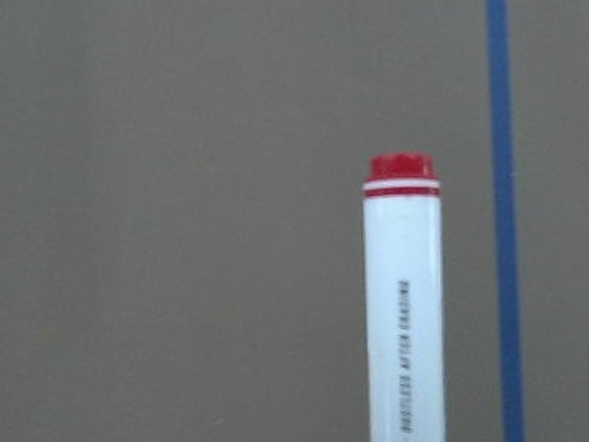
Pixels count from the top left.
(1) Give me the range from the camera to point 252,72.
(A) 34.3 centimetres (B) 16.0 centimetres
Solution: (A) 34.3 centimetres
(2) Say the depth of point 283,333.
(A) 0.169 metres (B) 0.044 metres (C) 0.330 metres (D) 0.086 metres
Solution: (C) 0.330 metres
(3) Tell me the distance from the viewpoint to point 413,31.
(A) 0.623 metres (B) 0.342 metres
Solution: (B) 0.342 metres
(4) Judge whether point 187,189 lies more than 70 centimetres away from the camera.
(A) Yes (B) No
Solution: (B) No
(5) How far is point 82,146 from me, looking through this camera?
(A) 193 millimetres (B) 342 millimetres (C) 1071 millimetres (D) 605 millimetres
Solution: (B) 342 millimetres
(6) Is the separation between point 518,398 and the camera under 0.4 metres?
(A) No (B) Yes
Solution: (B) Yes
